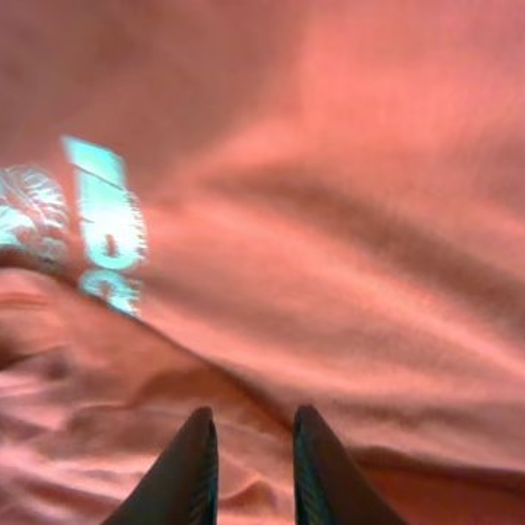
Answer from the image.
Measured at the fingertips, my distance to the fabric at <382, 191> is 7.2 centimetres.
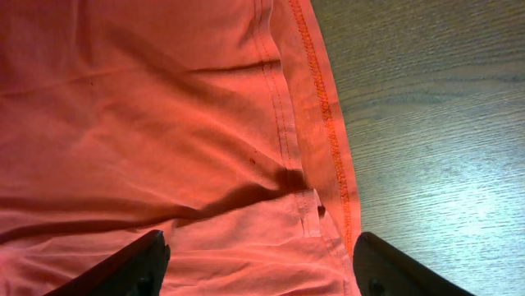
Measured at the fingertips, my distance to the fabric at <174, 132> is 17.4 centimetres.
